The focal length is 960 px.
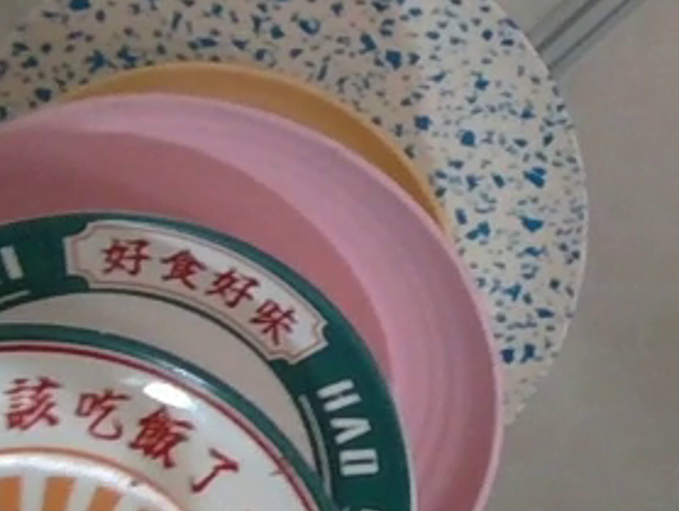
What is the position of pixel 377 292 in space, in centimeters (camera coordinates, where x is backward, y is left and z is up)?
(-30.4, -1.2, -1.1)

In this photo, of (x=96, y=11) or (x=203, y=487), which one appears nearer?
(x=203, y=487)

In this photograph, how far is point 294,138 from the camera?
0.873ft

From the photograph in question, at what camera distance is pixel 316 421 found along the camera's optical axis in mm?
293

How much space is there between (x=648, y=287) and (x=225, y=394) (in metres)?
0.571

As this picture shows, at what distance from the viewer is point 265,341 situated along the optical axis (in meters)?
0.286

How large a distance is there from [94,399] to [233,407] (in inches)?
1.37

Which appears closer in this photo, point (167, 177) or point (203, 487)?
point (203, 487)

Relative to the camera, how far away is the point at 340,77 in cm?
37.8

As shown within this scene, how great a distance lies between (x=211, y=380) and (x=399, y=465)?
0.074 m

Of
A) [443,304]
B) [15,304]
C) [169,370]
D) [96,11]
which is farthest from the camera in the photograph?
[96,11]

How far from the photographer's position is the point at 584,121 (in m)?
0.793

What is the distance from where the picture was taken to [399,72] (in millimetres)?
378

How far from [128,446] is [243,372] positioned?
0.048 metres

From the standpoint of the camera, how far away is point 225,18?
0.372 metres

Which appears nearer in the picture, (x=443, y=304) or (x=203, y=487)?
(x=203, y=487)

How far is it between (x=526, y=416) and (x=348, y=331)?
536 millimetres

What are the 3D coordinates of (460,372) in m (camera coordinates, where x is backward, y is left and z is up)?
(-0.302, -0.038, -0.036)

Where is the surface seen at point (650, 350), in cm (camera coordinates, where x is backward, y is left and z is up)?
(-74.4, -24.5, -7.4)

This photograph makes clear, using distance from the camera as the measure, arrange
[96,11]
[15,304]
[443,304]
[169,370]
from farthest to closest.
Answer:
[96,11]
[443,304]
[15,304]
[169,370]

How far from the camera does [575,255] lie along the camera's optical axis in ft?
1.286

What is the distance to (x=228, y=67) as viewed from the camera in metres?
0.335
